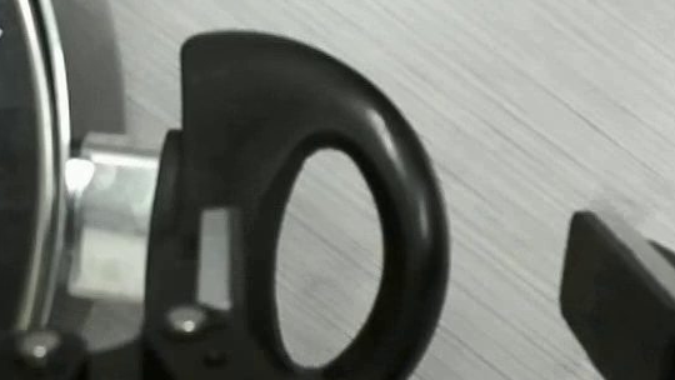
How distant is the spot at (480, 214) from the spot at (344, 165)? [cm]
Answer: 4.4 cm
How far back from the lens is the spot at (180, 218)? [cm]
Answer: 16.3 cm
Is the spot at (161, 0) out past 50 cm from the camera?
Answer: No
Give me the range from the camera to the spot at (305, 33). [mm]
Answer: 282 mm
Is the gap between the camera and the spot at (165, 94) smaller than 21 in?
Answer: Yes
